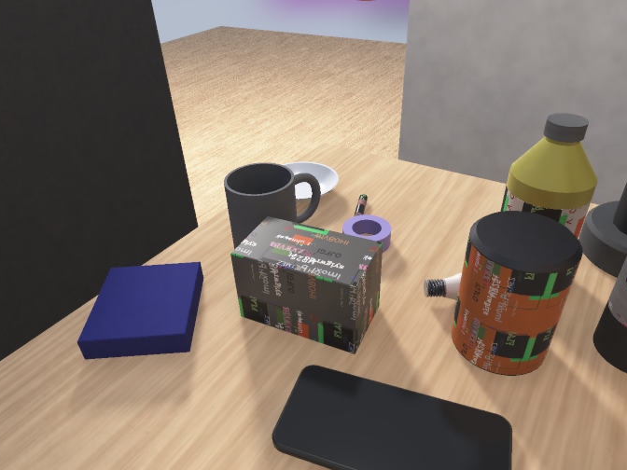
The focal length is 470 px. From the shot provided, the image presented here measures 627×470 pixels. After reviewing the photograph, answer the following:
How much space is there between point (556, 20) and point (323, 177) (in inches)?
19.52

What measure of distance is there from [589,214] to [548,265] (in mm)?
231

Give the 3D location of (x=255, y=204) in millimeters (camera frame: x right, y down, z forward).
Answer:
(-56, -29, 452)

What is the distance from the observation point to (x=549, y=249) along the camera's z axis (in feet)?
1.061

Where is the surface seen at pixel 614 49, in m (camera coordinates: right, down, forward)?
(0.477, -0.294, 0.764)

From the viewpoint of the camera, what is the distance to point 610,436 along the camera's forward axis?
32.9 centimetres

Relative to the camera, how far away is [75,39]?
0.727m

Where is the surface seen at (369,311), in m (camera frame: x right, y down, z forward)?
(0.047, 0.066, 0.407)

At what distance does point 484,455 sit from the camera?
1.021 ft

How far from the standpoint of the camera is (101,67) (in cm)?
77.7

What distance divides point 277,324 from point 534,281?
21.0 cm

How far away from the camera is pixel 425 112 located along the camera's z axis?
98.9cm

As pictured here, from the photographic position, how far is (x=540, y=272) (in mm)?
310

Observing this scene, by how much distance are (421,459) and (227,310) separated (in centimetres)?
21.5

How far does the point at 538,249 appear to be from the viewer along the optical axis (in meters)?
0.324

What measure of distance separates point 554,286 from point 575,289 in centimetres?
16.0

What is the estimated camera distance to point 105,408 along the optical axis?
357 millimetres

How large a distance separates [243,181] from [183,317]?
168 mm
